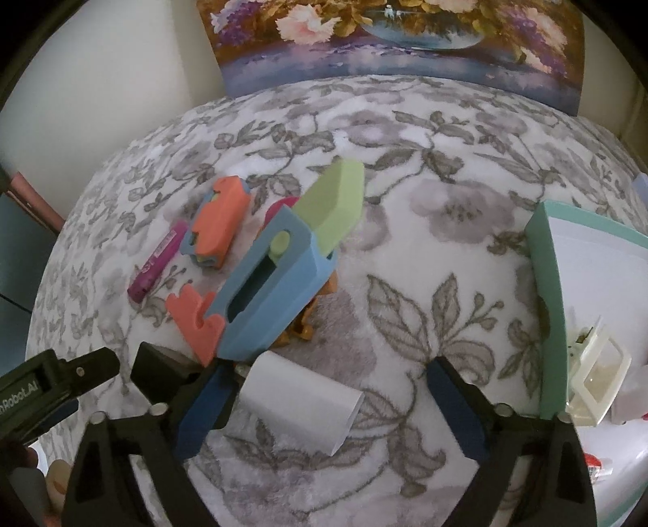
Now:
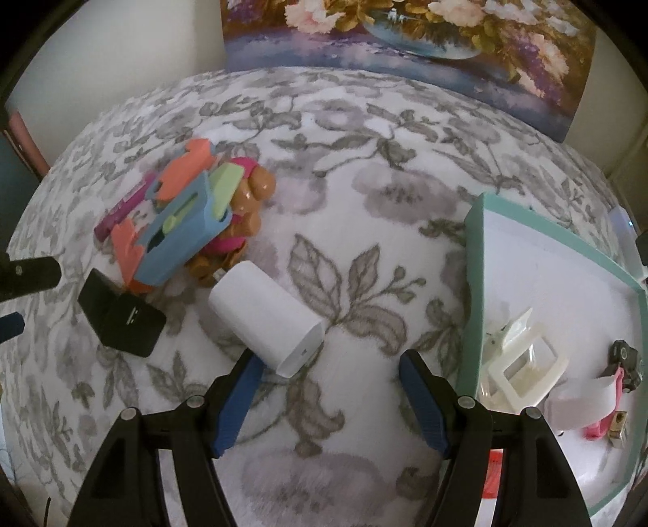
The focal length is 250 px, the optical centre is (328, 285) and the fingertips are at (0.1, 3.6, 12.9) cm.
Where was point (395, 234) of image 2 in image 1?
[466, 258]
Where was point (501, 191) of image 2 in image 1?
[546, 188]
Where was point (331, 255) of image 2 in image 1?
[409, 293]
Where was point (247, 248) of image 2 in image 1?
[318, 299]
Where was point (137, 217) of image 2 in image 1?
[175, 273]
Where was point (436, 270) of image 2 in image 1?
[511, 290]
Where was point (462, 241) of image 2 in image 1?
[526, 252]
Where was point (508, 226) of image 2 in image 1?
[566, 228]
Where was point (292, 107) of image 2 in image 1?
[316, 126]
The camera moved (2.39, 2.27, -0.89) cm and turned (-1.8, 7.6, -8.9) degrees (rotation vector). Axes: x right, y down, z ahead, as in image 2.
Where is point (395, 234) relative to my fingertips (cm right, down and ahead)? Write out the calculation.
Match in image 1: (466, 258)
Lens distortion: large, but it has little effect on this depth
Corrected for the turn = (466, 258) rotated by (1.8, -7.6, 8.9) degrees = (429, 270)
Disparity in y = 270 - 234 = 36 px
Pixels from centre = 270 - 285 = -15 px
Depth = (focal length * move down - pixels from centre * move ahead) / disparity = (250 * 2.27 - (-15) * (-0.89)) / 36 = (567.5 - 13.35) / 36 = 554.15 / 36 = 15.4 cm
Right of the camera ~ 4.3 cm
Down from the camera ~ -3.3 cm
From the fingertips = (right, down, depth) - fingertips = (4.3, -3.3, 15.4) - (0.1, 3.6, 12.9) = (4.2, -6.9, 2.5) cm
Is that point where the fingertips would close? no
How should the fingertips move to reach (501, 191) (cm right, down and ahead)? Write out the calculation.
Match in image 1: (546, 188)
Lens distortion: too large to triangulate
Depth ~ 16.6 cm
Right of the camera ~ 14.9 cm
Down from the camera ~ -8.1 cm
From the fingertips = (right, down, depth) - fingertips = (14.9, -8.1, 16.6) - (0.1, 3.6, 12.9) = (14.8, -11.7, 3.7) cm
Is that point where the fingertips would close? no
